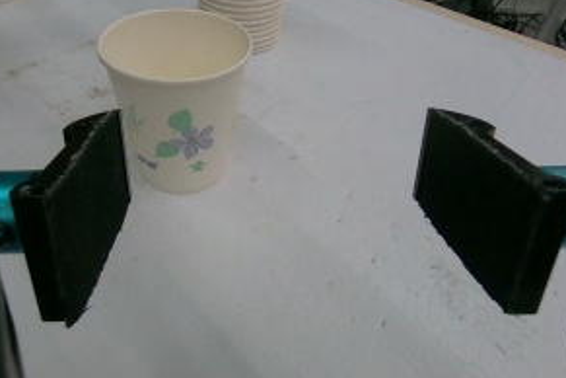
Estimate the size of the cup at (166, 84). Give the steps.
Real span ≈ 9.5 cm
Endpoints: (147, 182), (182, 10)
Apparent span = √((182 - 147)² + (182 - 10)²) = 176 px
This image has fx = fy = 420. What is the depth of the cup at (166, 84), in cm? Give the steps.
Distance = focal length · real span / apparent span = 420 · 9.5 / 176 = 22.7 cm
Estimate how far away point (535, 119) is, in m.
0.304
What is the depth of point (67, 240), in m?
0.079
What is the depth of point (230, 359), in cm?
17.3
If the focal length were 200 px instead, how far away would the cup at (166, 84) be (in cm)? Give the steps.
Distance = focal length · real span / apparent span = 200 · 9.5 / 176 = 10.8 cm
